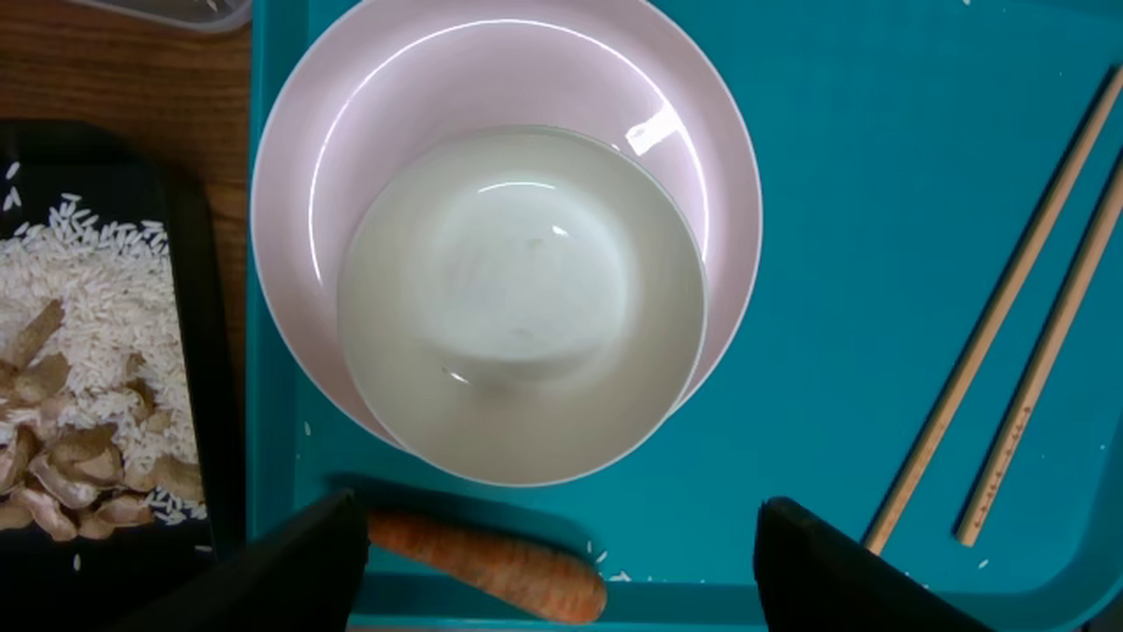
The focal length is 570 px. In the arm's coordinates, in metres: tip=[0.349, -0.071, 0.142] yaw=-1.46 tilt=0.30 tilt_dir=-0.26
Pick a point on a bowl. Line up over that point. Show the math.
Bowl: at (520, 292)
Where the gripper would land: (522, 339)
Error right in the image ≈ -0.001 m
Error up in the image ≈ 0.019 m
Image right, in the arm's axes = (cos(yaw), sin(yaw)) = (cos(-1.46), sin(-1.46)) = (0.111, -0.994)
Image up, in the arm's axes = (-sin(yaw), cos(yaw)) = (0.994, 0.111)
Move = error right × image right + error up × image up = -0.001 × (0.111, -0.994) + 0.019 × (0.994, 0.111) = (0.019, 0.003) m
Target = tip + move = (0.349, -0.071) + (0.019, 0.003) = (0.368, -0.068) m
Distance to move = √(0.019² + 0.003²) = 0.019 m
Lined up to begin with (within 0.02 m)? 0.019 < 0.02, so yes
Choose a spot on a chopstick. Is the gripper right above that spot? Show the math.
Chopstick: at (1027, 253)
Where the gripper would land: (522, 339)
Error right in the image ≈ 0.227 m
Error up in the image ≈ 0.036 m
Image right, in the arm's axes = (cos(yaw), sin(yaw)) = (cos(-1.46), sin(-1.46)) = (0.111, -0.994)
Image up, in the arm's axes = (-sin(yaw), cos(yaw)) = (0.994, 0.111)
Move = error right × image right + error up × image up = 0.227 × (0.111, -0.994) + 0.036 × (0.994, 0.111) = (0.061, -0.222) m
Target = tip + move = (0.349, -0.071) + (0.061, -0.222) = (0.410, -0.293) m
Distance to move = √(0.061² + (-0.222)²) = 0.230 m
Lined up (within 0.02 m)? 0.230 ≥ 0.02, so no
